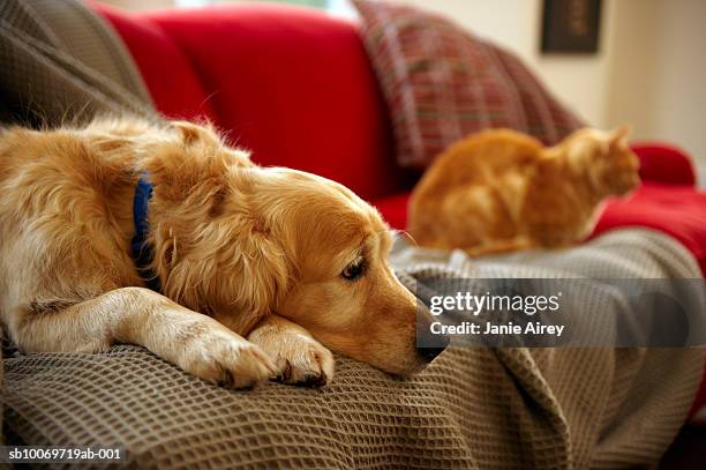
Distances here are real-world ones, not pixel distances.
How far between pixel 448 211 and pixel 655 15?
3.71m

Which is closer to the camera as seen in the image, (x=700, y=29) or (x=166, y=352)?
(x=166, y=352)

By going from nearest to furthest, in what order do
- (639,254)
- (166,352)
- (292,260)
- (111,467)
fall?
(111,467) < (166,352) < (292,260) < (639,254)

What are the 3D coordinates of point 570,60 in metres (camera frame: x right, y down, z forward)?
(1.60, -1.28, 4.75)

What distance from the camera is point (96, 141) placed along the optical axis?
1.17 meters

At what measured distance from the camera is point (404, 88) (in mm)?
2836

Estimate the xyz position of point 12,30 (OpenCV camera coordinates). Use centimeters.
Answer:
(-76, -45, 143)

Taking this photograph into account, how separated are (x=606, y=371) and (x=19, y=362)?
1.20 m

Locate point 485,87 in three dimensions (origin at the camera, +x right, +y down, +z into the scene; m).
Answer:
(0.61, -0.69, 3.00)

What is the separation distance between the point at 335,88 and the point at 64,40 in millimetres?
1253

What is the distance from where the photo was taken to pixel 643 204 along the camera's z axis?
2.55 m

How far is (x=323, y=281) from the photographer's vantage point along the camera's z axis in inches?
42.8

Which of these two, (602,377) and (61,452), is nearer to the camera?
(61,452)

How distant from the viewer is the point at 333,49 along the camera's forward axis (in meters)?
2.80

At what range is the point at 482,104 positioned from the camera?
2957mm

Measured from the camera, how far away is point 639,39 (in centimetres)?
516

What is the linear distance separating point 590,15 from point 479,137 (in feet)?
8.91

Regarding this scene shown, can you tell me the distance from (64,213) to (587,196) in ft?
6.73

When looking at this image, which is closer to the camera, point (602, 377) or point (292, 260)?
point (292, 260)

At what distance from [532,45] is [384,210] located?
2.70 m

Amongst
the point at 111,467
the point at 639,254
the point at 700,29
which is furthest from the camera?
the point at 700,29

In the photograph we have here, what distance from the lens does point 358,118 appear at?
9.12ft

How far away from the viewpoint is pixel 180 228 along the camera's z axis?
1.03 meters
